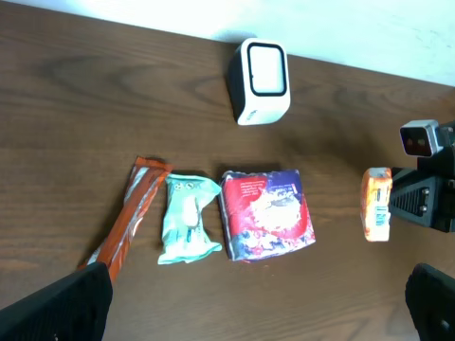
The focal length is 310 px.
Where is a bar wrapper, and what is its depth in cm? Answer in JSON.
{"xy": [376, 184], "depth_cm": 33.3}
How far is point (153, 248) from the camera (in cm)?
40.9
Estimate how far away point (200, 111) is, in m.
0.504
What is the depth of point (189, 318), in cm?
40.5
